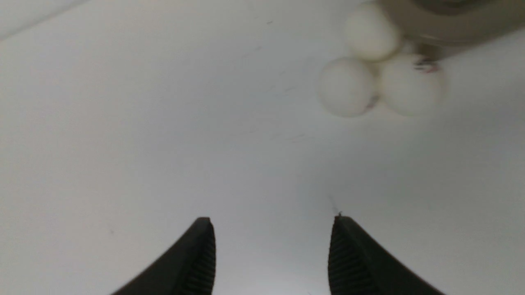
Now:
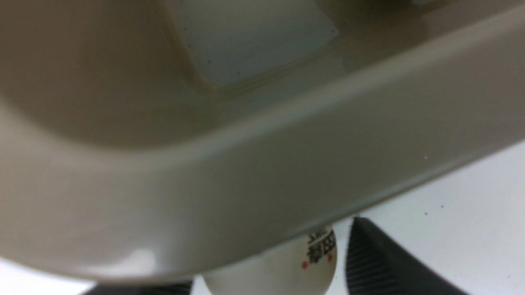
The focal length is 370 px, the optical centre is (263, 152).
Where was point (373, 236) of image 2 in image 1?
on the gripper
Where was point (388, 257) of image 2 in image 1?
on the gripper
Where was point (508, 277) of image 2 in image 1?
out of view
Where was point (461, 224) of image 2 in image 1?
out of view
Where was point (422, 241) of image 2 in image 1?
out of view
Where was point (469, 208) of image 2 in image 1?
out of view
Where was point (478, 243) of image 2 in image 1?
out of view
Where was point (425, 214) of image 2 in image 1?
out of view
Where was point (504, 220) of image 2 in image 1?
out of view
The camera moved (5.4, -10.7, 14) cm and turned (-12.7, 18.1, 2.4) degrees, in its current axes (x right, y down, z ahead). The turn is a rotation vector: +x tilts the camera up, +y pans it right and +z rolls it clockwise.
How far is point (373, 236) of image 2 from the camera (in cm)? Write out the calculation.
In image 1: it moves with the camera, so can't triangulate
Depth: about 10.0 cm
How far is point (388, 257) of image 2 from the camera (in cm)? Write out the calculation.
In image 1: it moves with the camera, so can't triangulate
Depth: about 8.9 cm
